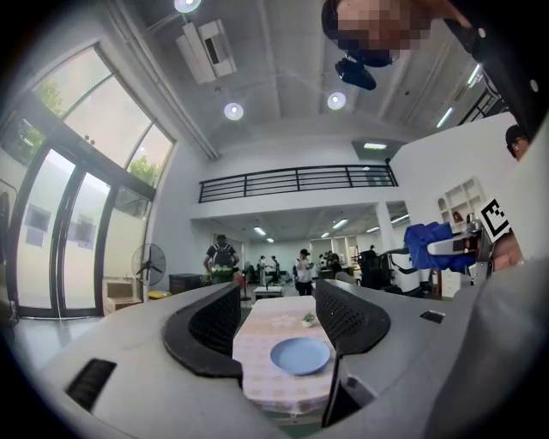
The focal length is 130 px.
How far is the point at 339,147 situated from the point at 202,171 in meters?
4.741

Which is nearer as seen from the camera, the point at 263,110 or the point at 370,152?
the point at 263,110

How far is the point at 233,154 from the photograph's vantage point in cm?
415.6

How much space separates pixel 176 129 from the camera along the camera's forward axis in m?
2.599

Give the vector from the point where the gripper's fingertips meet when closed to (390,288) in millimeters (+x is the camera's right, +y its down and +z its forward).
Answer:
(1493, 887, 1197)

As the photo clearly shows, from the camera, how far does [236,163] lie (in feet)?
13.258

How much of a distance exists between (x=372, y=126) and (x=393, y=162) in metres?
1.988

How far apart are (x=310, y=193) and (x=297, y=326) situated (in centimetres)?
289.5

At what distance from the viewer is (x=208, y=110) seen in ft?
10.625

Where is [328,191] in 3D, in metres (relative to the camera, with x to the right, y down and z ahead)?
(1.264, -0.695, 3.152)

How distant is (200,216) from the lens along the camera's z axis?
338.0cm

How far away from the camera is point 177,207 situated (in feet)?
9.726

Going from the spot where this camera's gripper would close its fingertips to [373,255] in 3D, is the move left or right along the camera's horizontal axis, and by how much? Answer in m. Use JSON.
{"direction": "right", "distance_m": 2.020}

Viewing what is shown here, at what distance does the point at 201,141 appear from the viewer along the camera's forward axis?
133.90 inches

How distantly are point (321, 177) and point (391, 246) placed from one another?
2.646 meters

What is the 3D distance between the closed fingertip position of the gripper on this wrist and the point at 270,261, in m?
6.699

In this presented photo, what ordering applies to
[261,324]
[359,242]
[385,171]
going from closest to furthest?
[261,324]
[385,171]
[359,242]

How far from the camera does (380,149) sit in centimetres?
479.4

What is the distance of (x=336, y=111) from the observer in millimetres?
4066

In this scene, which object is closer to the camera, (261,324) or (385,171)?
(261,324)

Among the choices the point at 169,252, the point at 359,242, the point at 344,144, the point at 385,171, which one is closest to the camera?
the point at 169,252

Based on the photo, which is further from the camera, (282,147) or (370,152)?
(370,152)

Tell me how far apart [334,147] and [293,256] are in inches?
202.62

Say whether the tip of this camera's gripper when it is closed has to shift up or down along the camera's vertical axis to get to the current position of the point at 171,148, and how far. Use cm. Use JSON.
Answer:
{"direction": "up", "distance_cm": 207.0}

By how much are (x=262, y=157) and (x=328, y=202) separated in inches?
99.95

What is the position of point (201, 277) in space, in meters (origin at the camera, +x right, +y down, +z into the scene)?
(-1.826, 1.374, 2.633)

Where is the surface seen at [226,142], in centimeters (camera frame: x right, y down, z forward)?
(-194.2, -279.1, 416.9)
